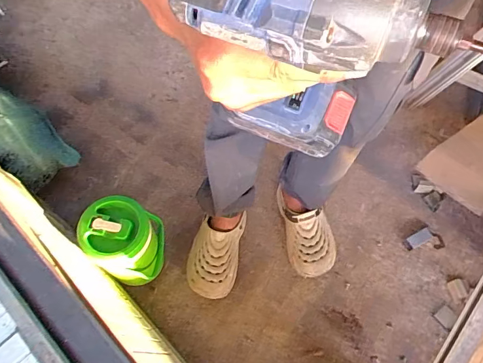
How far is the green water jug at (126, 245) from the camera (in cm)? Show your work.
Edges: (122, 195), (122, 283)
Real size ≈ 18.8 cm
Size in the image = 283 − 195 = 88 px
Focal length ≈ 400 px
Depth = focal length × real size / size in the image = 400 × 18.8 / 88 = 85.5 cm
